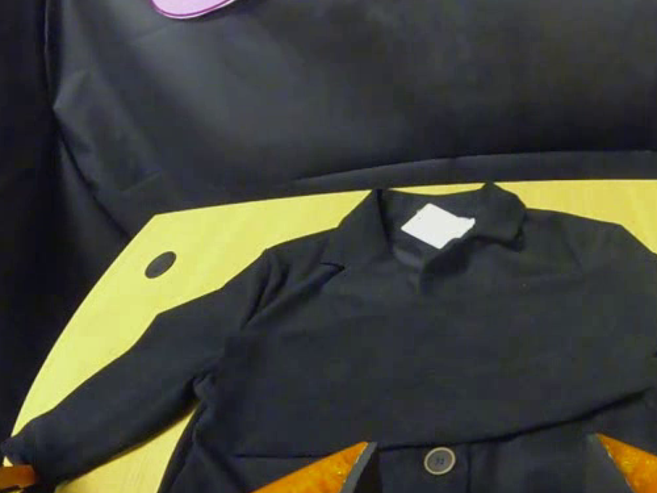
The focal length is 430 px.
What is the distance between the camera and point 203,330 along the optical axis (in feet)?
1.393

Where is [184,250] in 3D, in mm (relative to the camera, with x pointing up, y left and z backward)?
(0, 215, -618)

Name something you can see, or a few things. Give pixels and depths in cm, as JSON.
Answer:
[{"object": "white label", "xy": [439, 225], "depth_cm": 44.3}]

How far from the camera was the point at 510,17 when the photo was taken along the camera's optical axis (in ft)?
1.545

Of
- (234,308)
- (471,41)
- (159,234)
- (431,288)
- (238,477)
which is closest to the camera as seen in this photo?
(238,477)

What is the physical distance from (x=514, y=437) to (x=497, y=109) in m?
0.514

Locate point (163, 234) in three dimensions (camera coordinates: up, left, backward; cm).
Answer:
(3.1, 28.2, -69.6)

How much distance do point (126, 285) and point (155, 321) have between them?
0.546 feet

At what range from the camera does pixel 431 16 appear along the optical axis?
509 millimetres

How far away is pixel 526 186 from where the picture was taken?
0.477 meters

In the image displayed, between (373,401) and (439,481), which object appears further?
(373,401)

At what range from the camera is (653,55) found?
1.381 ft

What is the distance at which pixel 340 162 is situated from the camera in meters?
0.707

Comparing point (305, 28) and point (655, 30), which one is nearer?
point (655, 30)

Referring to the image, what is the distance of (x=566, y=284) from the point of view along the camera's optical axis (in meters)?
0.312

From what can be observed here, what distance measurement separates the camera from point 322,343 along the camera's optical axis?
0.353 m

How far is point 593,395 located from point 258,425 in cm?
24.3

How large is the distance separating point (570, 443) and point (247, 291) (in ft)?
1.127
